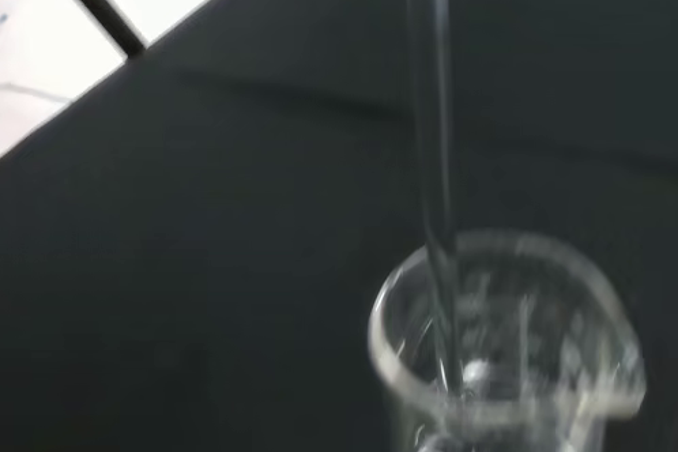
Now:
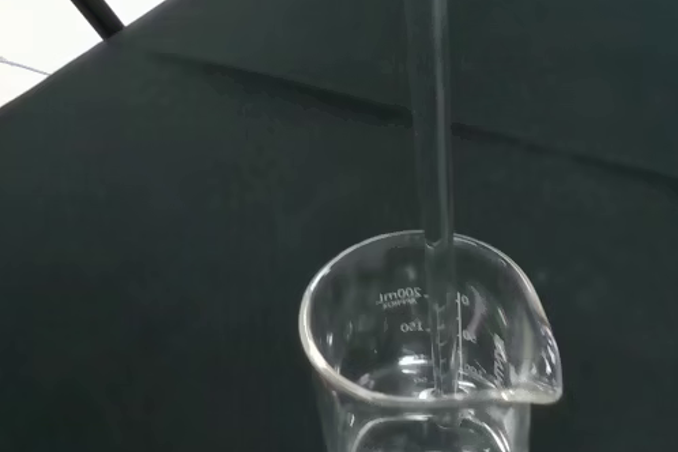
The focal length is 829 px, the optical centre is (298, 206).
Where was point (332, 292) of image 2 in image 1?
[403, 299]
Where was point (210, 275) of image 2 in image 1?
[252, 290]
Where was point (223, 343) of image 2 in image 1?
[271, 359]
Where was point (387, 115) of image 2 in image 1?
[419, 123]
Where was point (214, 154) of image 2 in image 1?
[246, 169]
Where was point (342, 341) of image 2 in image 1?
[407, 351]
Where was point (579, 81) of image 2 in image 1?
[611, 82]
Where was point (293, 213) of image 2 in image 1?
[331, 225]
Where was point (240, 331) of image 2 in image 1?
[287, 346]
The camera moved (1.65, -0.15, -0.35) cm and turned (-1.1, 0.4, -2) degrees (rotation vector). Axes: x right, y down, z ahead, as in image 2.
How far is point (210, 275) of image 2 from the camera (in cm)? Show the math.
Same point in image 1: (252, 290)
Lens distortion: small
Without the rotation = (252, 290) rotated by (1.1, -0.4, 2) degrees = (244, 272)
Disparity in x = 244 - 210 = 34 px
Pixels from centre = 244 - 298 = -54 px
Depth = (focal length * move right - pixels from centre * move ahead) / disparity = (829 * 1.65 - (-54) * (-0.35)) / 34 = (1367.85 - 18.9) / 34 = 1348.95 / 34 = 39.7 cm
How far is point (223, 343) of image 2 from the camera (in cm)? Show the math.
Same point in image 1: (271, 359)
Lens distortion: small
Without the rotation = (271, 359) rotated by (1.1, -0.4, 2) degrees = (260, 342)
Disparity in x = 260 - 223 = 37 px
Pixels from centre = 260 - 298 = -38 px
Depth = (focal length * move right - pixels from centre * move ahead) / disparity = (829 * 1.65 - (-38) * (-0.35)) / 37 = (1367.85 - 13.3) / 37 = 1354.55 / 37 = 36.6 cm
